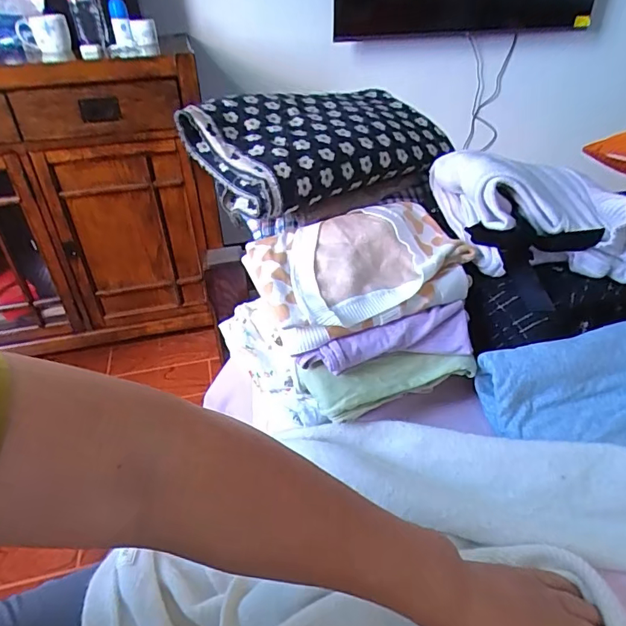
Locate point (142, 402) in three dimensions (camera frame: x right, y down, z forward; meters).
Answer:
(-0.092, 0.048, 0.257)

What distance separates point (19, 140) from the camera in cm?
118.2

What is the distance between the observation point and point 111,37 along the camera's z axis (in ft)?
4.534

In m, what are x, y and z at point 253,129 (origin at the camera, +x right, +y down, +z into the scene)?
(-0.074, -0.231, 0.596)

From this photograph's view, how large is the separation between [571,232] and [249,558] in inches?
17.63

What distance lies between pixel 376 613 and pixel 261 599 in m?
0.101

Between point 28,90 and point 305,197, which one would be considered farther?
point 28,90

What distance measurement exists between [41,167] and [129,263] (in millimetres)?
333

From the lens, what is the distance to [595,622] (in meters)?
0.346

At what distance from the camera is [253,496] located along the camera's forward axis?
0.268 m

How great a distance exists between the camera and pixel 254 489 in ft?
0.882

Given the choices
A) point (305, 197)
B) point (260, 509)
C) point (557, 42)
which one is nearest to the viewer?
point (260, 509)

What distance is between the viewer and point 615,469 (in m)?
0.430

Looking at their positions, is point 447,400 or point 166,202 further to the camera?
point 166,202

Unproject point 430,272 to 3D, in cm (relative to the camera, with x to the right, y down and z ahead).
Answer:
(12.8, -4.4, 51.8)

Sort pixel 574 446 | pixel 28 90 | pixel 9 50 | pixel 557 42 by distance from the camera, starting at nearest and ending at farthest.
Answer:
pixel 574 446 < pixel 28 90 < pixel 9 50 < pixel 557 42

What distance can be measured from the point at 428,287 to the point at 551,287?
0.146m

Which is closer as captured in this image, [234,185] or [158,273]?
[234,185]

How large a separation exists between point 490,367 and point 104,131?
3.810 ft

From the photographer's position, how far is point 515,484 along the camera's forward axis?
44.8cm

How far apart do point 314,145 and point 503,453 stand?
39.0cm

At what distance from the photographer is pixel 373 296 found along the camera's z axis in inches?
19.81

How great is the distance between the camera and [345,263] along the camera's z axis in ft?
1.703
